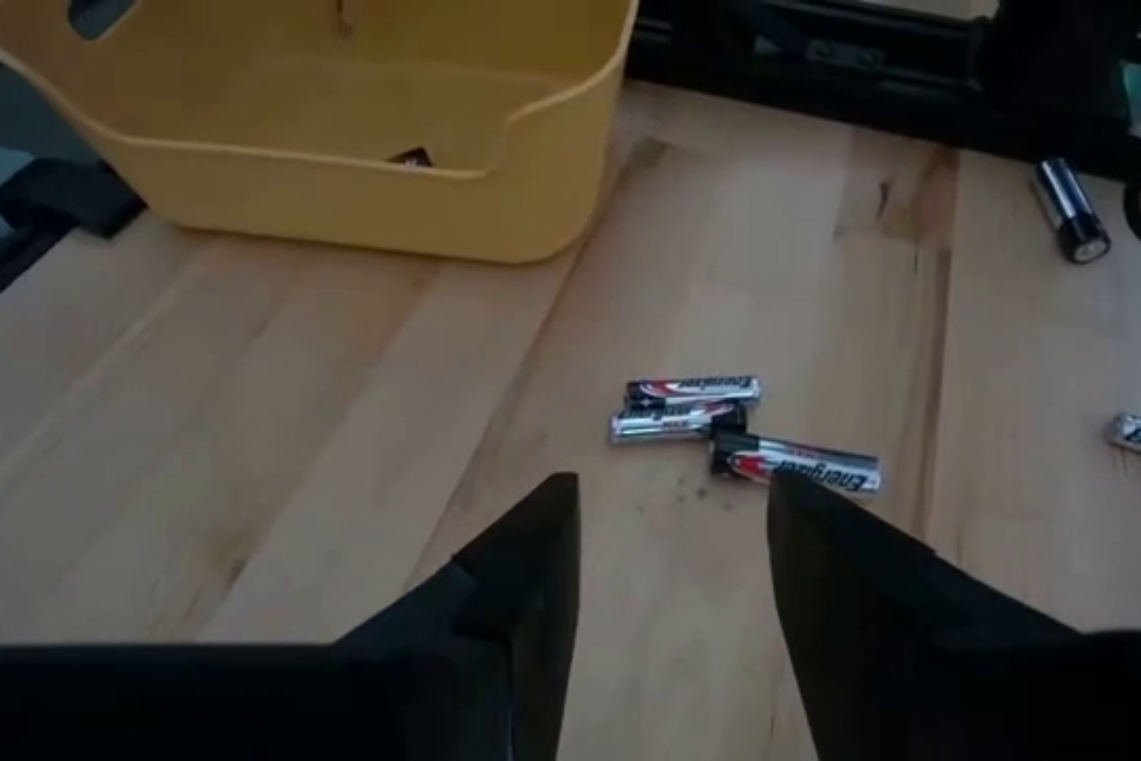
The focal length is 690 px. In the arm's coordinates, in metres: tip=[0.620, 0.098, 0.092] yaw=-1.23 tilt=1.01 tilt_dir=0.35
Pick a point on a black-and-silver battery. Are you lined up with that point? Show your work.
Black-and-silver battery: at (1082, 239)
Going straight down, the gripper lands at: (636, 662)
Gap right in the picture ~ 0.176 m
Gap up in the picture ~ 0.151 m
Picture right, in the arm's axes = (cos(yaw), sin(yaw)) = (cos(-1.23), sin(-1.23)) = (0.334, -0.942)
Picture up, in the arm's axes = (-sin(yaw), cos(yaw)) = (0.942, 0.334)
Move = gap right * picture right + gap up * picture up = 0.176 * (0.334, -0.942) + 0.151 * (0.942, 0.334) = (0.201, -0.115) m
Goal = tip + move = (0.620, 0.098) + (0.201, -0.115) = (0.821, -0.017) m
Distance to move = sqrt(0.201**2 + (-0.115)**2) = 0.232 m
Lined up (within 0.02 m)? 0.232 >= 0.02, so no
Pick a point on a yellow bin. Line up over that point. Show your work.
Yellow bin: at (252, 104)
Going straight down, the gripper lands at: (636, 662)
Gap right in the picture ~ -0.169 m
Gap up in the picture ~ 0.241 m
Picture right, in the arm's axes = (cos(yaw), sin(yaw)) = (cos(-1.23), sin(-1.23)) = (0.334, -0.942)
Picture up, in the arm's axes = (-sin(yaw), cos(yaw)) = (0.942, 0.334)
Move = gap right * picture right + gap up * picture up = -0.169 * (0.334, -0.942) + 0.241 * (0.942, 0.334) = (0.171, 0.240) m
Goal = tip + move = (0.620, 0.098) + (0.171, 0.240) = (0.791, 0.338) m
Distance to move = sqrt(0.171**2 + 0.240**2) = 0.295 m
Lined up to begin with (within 0.02 m)? 0.295 >= 0.02, so no
